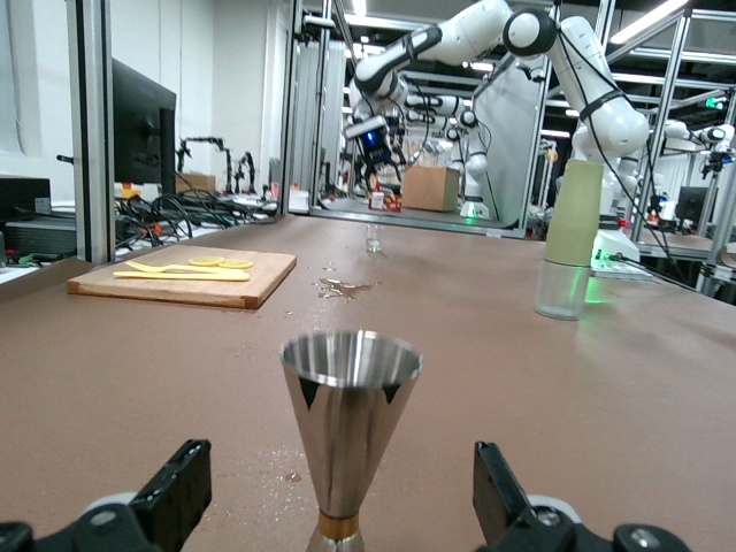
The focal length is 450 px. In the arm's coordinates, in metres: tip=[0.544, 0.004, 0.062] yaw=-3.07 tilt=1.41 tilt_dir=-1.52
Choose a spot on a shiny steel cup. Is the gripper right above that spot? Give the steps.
Shiny steel cup: pixel (361, 403)
Where the gripper would land: (343, 449)
Offset right in the picture ≈ 0.004 m
Offset up in the picture ≈ -0.023 m, ignoring height (the point only appears above the landing spot because of the viewpoint)
Picture right, in the arm's axes = (cos(yaw), sin(yaw)) = (cos(-3.07), sin(-3.07)) = (-0.997, -0.072)
Picture up, in the arm's axes = (-sin(yaw), cos(yaw)) = (0.072, -0.997)
Move = offset right × picture right + offset up × picture up = 0.004 × (-0.997, -0.072) + (-0.023) × (0.072, -0.997) = (-0.006, 0.023) m
New position = tip + move = (0.544, 0.004) + (-0.006, 0.023) = (0.538, 0.027) m
Distance to move = √((-0.006)² + 0.023²) = 0.024 m
Lined up (within 0.02 m)? 0.024 ≥ 0.02, so no
